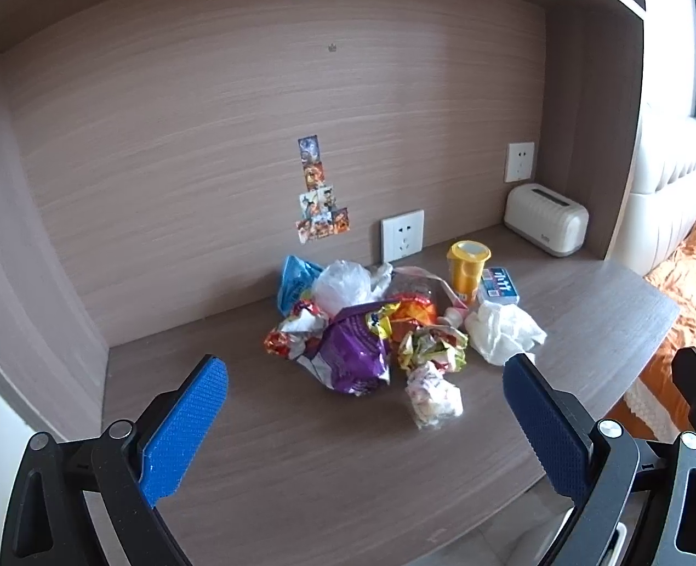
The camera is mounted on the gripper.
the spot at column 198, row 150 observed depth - 0.383 m.
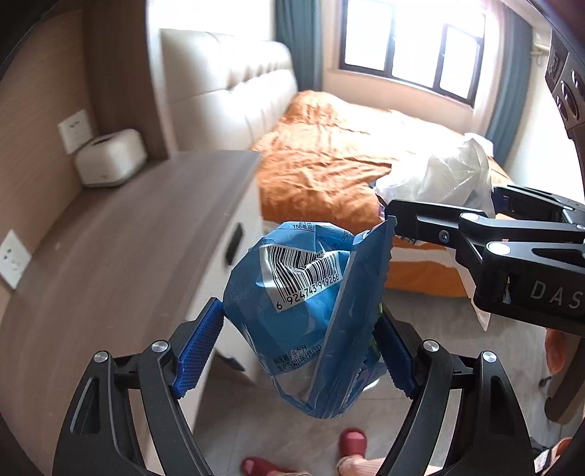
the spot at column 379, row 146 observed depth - 1.101 m.
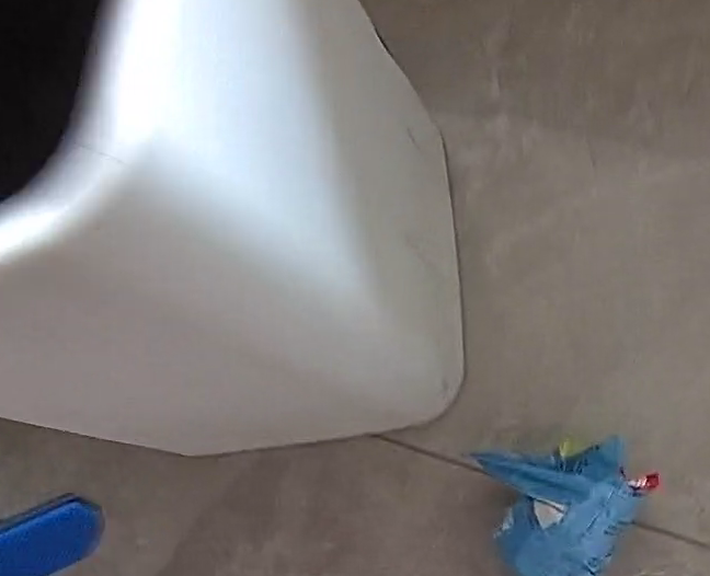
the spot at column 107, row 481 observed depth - 0.476 m.
